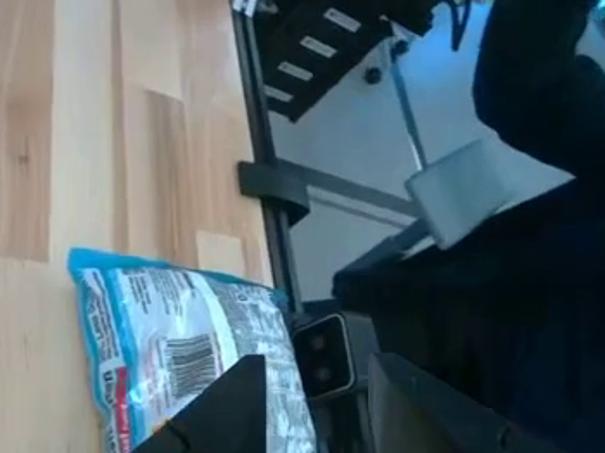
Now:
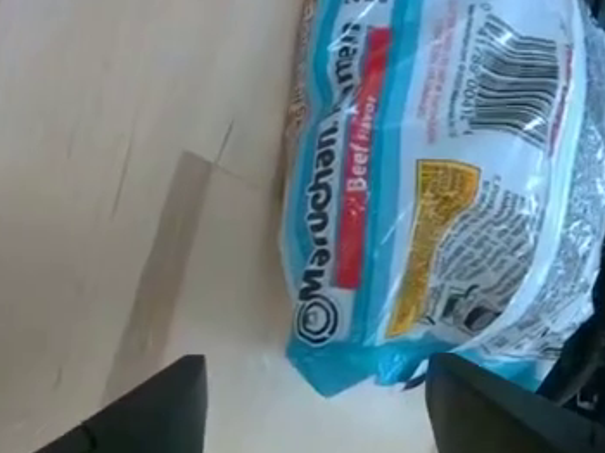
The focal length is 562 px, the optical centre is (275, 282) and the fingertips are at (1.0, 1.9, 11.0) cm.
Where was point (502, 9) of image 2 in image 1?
[173, 333]
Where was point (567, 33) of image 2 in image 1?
[212, 326]
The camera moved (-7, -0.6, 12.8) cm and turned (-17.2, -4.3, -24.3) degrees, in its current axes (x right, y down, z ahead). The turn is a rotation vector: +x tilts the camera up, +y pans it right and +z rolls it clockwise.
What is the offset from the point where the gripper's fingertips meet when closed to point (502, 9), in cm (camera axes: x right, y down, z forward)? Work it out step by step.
Same point in image 1: (173, 333)
Lens distortion: small
Corrected for the turn = (173, 333) rotated by (17.2, 4.3, 24.3) degrees = (237, 129)
Disparity in x = 237 - 502 = -265 px
Pixels from centre = 237 - 275 = -38 px
Depth = (focal length · move right - pixels from centre · move ahead) / disparity = (562 · (-7) - (-38) · 12.8) / (-265) = (-3934 - (-486.4)) / (-265) = -3447.6 / (-265) = 13.0 cm
Right of the camera = (x - centre x) · depth / focal length = (502 - 275) · 13.0 / 562 = 5.3 cm
Down from the camera = (y - centre y) · depth / focal length = (9 - 282) · 13.0 / 562 = -6.3 cm
From the fingertips = (right, down, depth) - fingertips = (5.3, -6.3, 13.0) - (1.0, 1.9, 11.0) = (4.3, -8.2, 2.0) cm
Between the fingers? no
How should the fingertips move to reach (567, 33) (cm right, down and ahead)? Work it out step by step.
Same point in image 1: (212, 326)
Lens distortion: small
Corrected for the turn = (212, 326) rotated by (17.2, 4.3, 24.3) degrees = (276, 138)
Disparity in x = 276 - 567 = -291 px
Pixels from centre = 276 - 275 = 1 px
Depth = (focal length · move right - pixels from centre · move ahead) / disparity = (562 · (-7) - 1 · 12.8) / (-291) = (-3934 - 12.8) / (-291) = -3946.8 / (-291) = 13.6 cm
Right of the camera = (x - centre x) · depth / focal length = (567 - 275) · 13.6 / 562 = 7.1 cm
Down from the camera = (y - centre y) · depth / focal length = (33 - 282) · 13.6 / 562 = -6.0 cm
From the fingertips = (right, down, depth) - fingertips = (7.1, -6.0, 13.6) - (1.0, 1.9, 11.0) = (6.1, -7.9, 2.6) cm
Between the fingers? no
